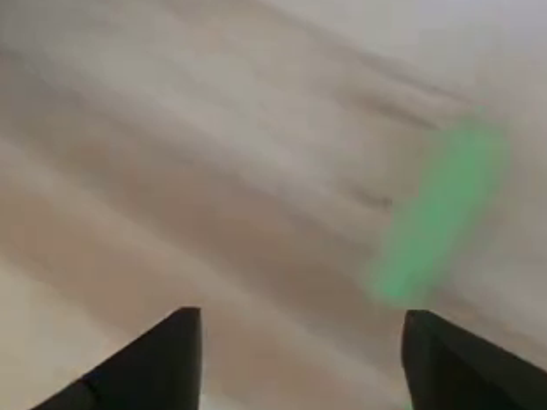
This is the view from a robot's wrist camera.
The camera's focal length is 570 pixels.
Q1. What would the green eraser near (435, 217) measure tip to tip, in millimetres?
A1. I make the green eraser near (435, 217) about 62 mm.

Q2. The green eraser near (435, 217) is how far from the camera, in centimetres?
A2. Around 17.2 cm.

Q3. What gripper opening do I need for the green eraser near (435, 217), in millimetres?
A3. 18 mm or so.

